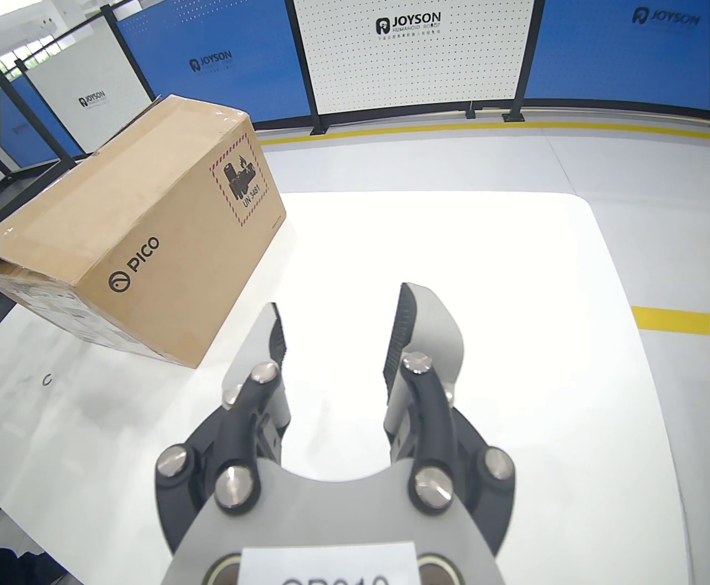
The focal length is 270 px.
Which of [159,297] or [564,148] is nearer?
[159,297]

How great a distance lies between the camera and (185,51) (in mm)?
1904

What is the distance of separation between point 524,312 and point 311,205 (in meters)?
0.357

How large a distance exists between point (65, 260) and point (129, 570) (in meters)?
0.266

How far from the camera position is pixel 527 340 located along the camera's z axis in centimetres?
27.3

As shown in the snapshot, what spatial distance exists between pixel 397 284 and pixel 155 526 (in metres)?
0.339

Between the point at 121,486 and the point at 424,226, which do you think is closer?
the point at 121,486

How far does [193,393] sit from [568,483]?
363mm

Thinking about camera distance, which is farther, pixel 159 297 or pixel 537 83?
pixel 537 83

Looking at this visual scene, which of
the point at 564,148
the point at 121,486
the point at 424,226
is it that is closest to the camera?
the point at 121,486

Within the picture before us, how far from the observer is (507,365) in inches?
10.31

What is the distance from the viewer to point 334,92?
2.039 m

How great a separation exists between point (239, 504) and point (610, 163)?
2.112 meters

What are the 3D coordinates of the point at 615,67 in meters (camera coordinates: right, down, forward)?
(1.666, -1.408, 1.451)

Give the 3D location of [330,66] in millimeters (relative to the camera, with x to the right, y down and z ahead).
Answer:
(-147, -1658, 1898)

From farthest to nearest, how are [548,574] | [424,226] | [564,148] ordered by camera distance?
[564,148] > [424,226] > [548,574]

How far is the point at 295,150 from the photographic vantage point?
6.787 ft

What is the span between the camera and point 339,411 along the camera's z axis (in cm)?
26.4

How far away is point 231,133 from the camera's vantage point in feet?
1.006

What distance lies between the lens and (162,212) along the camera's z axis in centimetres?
24.6

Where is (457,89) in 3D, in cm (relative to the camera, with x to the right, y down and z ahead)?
(77.1, -144.3, 183.5)

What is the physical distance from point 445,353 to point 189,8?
9.182 feet

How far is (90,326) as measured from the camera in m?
0.276
